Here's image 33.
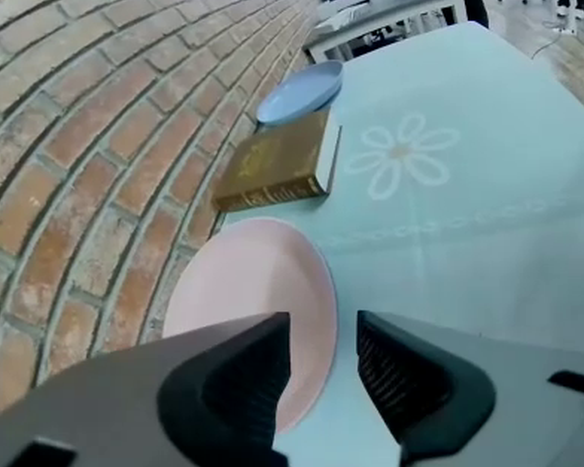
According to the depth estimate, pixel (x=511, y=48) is 23.2 cm from the camera.
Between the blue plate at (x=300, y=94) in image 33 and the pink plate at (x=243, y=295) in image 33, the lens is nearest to the pink plate.
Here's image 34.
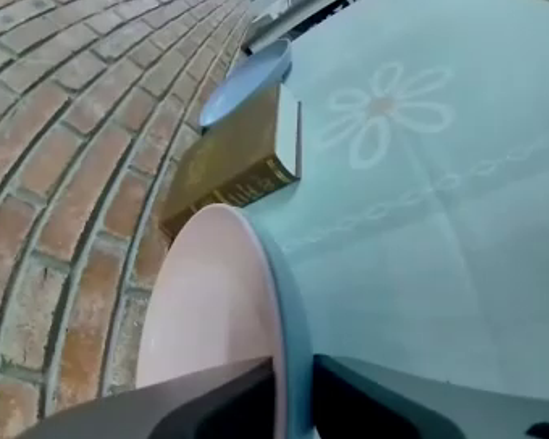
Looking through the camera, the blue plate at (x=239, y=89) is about 57.6 cm away.
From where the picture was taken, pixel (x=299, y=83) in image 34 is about 40.4 cm away.
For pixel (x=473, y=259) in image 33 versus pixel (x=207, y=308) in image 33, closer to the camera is pixel (x=473, y=259) in image 33.
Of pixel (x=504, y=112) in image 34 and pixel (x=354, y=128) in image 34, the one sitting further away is pixel (x=354, y=128) in image 34.
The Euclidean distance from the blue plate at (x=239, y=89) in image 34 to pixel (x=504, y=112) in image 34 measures 55.8 cm.
